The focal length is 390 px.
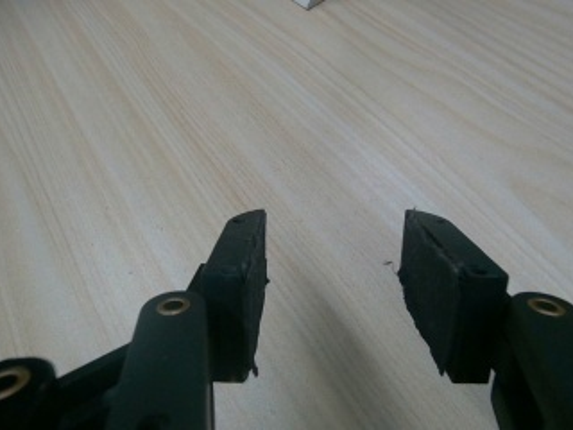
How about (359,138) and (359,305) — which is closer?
(359,305)

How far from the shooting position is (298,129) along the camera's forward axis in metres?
0.184

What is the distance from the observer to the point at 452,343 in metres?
0.072

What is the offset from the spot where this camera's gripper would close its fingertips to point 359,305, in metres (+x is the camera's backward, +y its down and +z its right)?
(-0.028, 0.026, 0.013)

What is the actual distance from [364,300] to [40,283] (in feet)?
0.422

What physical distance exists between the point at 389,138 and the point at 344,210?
0.043m

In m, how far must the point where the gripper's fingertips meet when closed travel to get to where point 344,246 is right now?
0.041

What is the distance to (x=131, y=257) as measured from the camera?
160 mm

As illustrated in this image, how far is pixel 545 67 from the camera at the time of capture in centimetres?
18.6

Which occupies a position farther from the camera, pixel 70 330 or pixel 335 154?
pixel 335 154

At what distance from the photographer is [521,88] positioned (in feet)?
0.595

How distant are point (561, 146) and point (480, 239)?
0.061m

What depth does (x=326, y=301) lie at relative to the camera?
0.142 m

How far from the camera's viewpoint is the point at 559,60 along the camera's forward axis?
18.7 centimetres

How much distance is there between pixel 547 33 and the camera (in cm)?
19.8

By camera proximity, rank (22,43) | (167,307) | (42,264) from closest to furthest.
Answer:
(167,307)
(42,264)
(22,43)

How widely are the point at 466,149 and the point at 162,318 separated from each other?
0.490 feet

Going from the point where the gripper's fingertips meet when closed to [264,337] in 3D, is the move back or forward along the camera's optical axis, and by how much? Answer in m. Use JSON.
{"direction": "forward", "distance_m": 0.026}

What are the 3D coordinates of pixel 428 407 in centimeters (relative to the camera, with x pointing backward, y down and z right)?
(-12.1, 6.1, 4.5)

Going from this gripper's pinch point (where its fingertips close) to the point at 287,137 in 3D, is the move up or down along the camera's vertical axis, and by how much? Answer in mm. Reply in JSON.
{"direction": "up", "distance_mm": 43}

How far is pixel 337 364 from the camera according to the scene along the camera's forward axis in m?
0.131

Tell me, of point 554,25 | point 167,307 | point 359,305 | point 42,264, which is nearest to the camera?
point 167,307

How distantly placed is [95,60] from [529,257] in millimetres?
242

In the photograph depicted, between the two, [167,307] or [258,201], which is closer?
[167,307]

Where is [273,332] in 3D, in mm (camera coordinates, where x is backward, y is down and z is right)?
(-139, 42, -5)

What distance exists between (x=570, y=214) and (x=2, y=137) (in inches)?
10.48

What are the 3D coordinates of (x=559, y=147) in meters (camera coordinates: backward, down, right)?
(-0.163, -0.029, 0.118)
